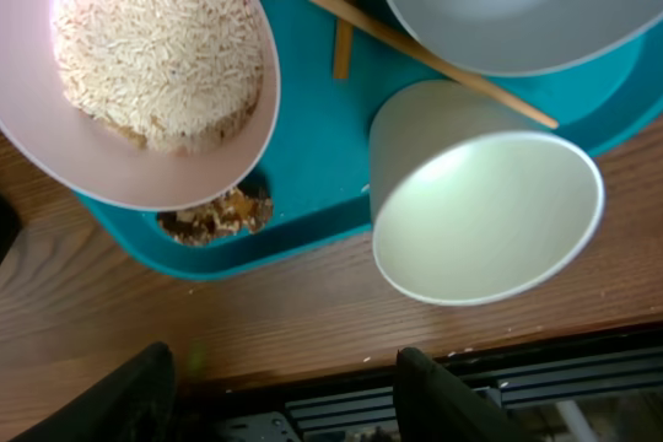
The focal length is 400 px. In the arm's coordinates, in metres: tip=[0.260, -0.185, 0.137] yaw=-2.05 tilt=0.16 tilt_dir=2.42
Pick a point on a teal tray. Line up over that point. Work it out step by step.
Teal tray: at (605, 97)
Spot straight below the gripper: (295, 132)
Gap right in the picture: about 0.152 m
Gap up in the picture: about 0.022 m
Picture right, in the arm's axes = (cos(yaw), sin(yaw)) = (cos(-2.05), sin(-2.05)) = (-0.461, -0.887)
Picture up, in the arm's axes = (-sin(yaw), cos(yaw)) = (0.887, -0.461)
Move = gap right * picture right + gap up * picture up = 0.152 * (-0.461, -0.887) + 0.022 * (0.887, -0.461) = (-0.051, -0.145) m
Goal = tip + move = (0.260, -0.185) + (-0.051, -0.145) = (0.209, -0.330) m
Length of the move = sqrt((-0.051)^2 + (-0.145)^2) = 0.154 m
Already lined up (within 0.02 m)? 0.154 >= 0.02, so no
